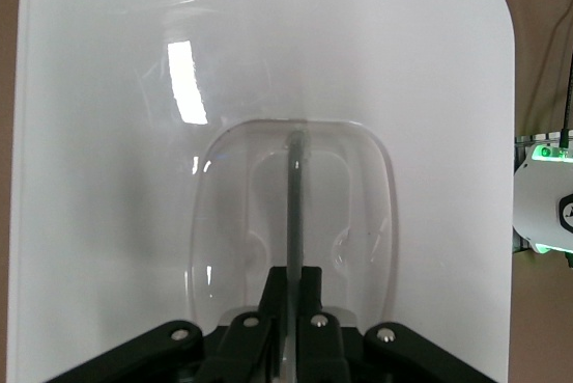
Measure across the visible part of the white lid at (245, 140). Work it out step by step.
True size ≈ 22.3 cm
Edge pixels: (13, 135), (512, 146)
Apparent size = sqrt((512 - 13)^2 + (146 - 135)^2) = 499 px
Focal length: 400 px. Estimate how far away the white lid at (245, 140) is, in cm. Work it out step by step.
Distance from the camera = focal length * true size / apparent size = 400 * 22.3 / 499 = 17.9 cm
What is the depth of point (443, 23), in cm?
19.9
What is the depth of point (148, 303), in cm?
17.6
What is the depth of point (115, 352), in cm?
10.2
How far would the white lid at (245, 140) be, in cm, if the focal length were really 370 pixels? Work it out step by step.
Distance from the camera = focal length * true size / apparent size = 370 * 22.3 / 499 = 16.5 cm
